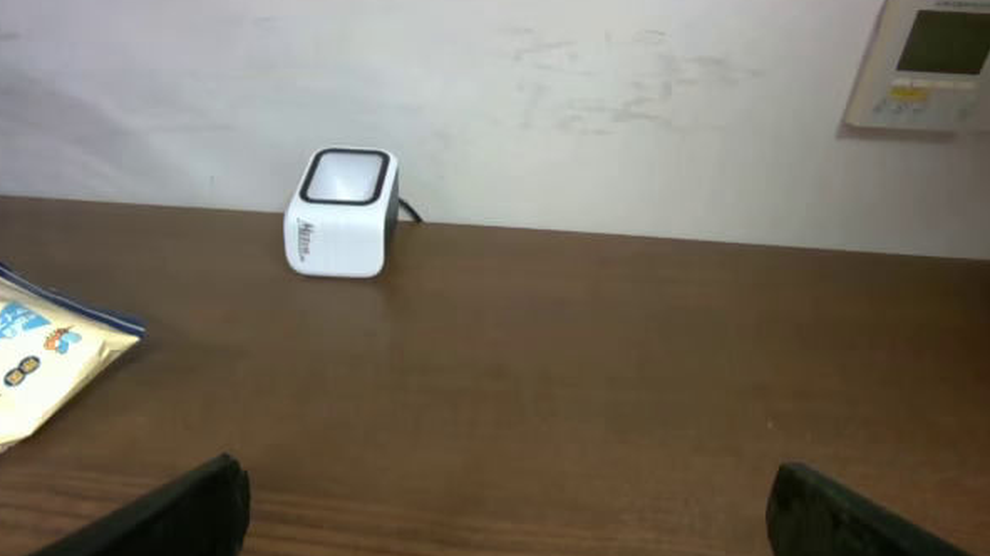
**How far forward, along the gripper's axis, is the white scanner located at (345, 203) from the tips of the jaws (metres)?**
0.404 m

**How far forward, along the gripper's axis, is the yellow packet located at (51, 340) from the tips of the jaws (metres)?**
0.219 m

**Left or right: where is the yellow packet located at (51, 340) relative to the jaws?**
Left

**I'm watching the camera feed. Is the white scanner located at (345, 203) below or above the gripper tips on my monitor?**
Above

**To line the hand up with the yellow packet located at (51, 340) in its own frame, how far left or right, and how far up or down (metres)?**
0.287 m to the left and 0.099 m down

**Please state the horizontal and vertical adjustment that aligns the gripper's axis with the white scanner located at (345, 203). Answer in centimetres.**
14.7 cm to the left and 6.3 cm down

